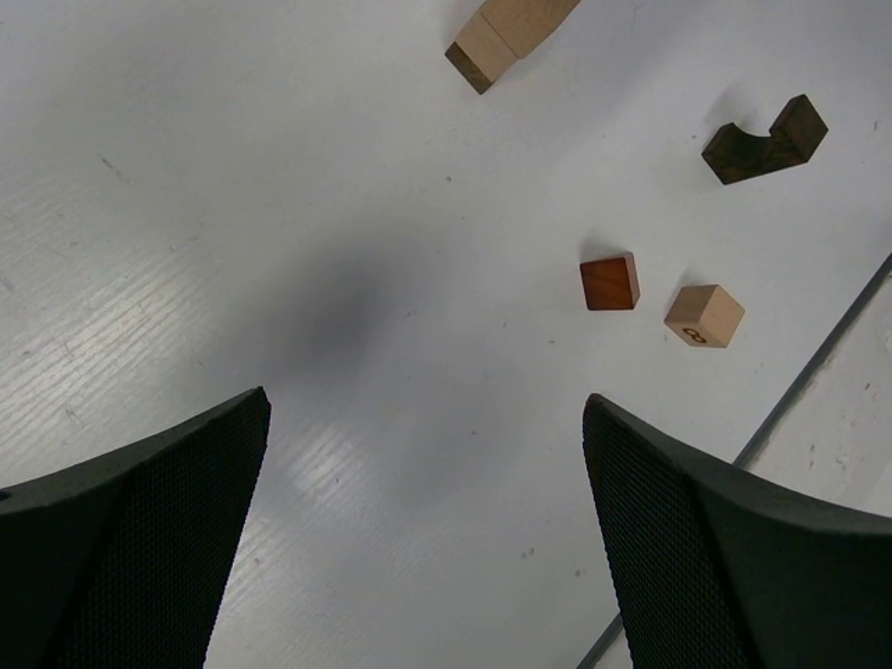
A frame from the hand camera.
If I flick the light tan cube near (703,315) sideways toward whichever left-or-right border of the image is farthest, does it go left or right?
left

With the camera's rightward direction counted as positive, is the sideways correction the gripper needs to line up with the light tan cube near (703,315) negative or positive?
positive

